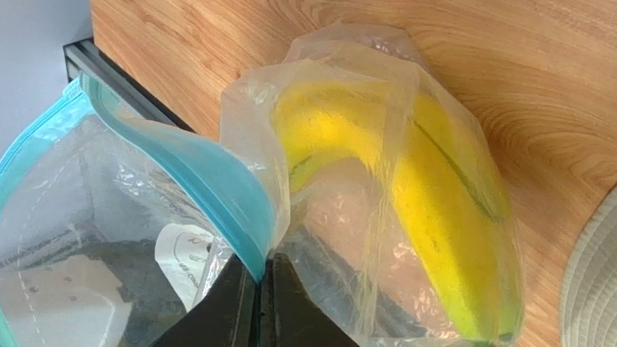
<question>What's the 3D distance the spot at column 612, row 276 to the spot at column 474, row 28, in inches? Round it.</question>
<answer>approx 5 in</answer>
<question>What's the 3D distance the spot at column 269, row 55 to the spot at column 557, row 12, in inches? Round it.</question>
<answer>approx 8 in</answer>
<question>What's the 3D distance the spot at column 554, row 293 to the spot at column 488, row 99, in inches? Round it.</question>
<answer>approx 4 in</answer>
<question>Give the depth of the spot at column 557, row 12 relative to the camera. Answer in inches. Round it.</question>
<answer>Estimated at 10 in.</answer>
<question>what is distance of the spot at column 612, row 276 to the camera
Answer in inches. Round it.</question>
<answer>Maybe 11 in.</answer>
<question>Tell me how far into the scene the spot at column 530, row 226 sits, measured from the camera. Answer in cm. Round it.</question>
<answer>Depth: 31 cm.</answer>
